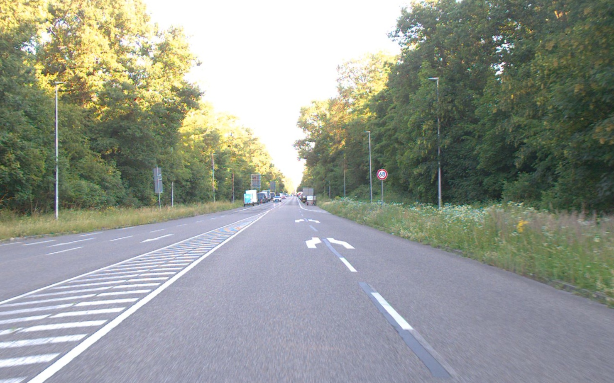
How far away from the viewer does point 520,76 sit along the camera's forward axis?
34.0 meters

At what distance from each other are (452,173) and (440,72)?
38.2 ft

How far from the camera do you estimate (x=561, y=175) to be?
26.2 metres

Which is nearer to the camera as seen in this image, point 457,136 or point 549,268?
point 549,268

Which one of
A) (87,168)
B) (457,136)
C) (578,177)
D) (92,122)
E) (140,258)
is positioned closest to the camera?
(140,258)

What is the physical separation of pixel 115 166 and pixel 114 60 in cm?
917

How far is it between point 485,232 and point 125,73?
4894 cm

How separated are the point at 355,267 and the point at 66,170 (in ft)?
111

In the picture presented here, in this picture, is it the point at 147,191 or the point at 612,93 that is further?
the point at 147,191

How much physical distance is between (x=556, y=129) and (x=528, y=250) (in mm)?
13179

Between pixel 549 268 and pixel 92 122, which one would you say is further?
pixel 92 122

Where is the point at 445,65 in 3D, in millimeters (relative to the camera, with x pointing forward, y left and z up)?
(51276, -10592, 9179)

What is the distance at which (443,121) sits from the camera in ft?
140

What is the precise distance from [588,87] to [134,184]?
164ft

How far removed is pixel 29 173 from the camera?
40.4 m

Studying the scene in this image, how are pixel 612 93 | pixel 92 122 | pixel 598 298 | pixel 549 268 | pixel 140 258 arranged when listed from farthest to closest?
pixel 92 122
pixel 612 93
pixel 140 258
pixel 549 268
pixel 598 298

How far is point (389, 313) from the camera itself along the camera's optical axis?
927cm

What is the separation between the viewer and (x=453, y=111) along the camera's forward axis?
138 feet

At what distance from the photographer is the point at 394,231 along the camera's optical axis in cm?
2755

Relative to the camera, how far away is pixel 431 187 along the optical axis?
153 ft

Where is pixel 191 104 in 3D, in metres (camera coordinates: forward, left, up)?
(61.79, 10.72, 7.66)

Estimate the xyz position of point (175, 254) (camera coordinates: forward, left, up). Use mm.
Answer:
(18621, 3658, -1674)

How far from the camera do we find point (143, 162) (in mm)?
64466
